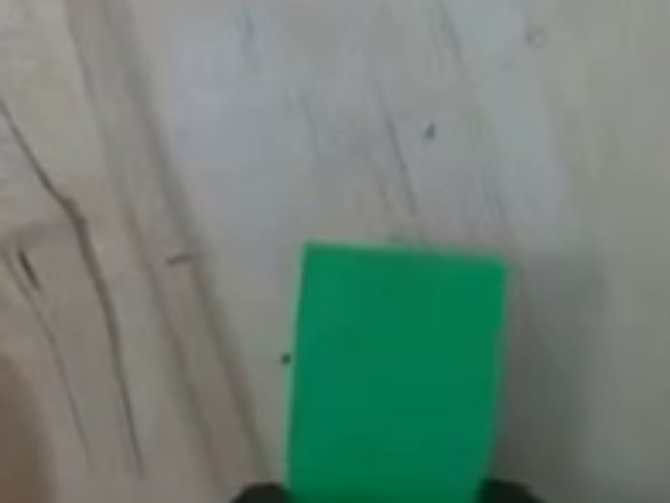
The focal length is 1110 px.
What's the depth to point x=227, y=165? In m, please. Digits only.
0.104
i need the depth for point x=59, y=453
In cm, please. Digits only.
10.2
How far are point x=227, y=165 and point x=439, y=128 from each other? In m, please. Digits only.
0.020
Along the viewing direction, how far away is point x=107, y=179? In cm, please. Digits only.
10.3
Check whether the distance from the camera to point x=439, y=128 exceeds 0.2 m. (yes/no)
no
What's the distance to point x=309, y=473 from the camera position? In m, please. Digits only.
0.091
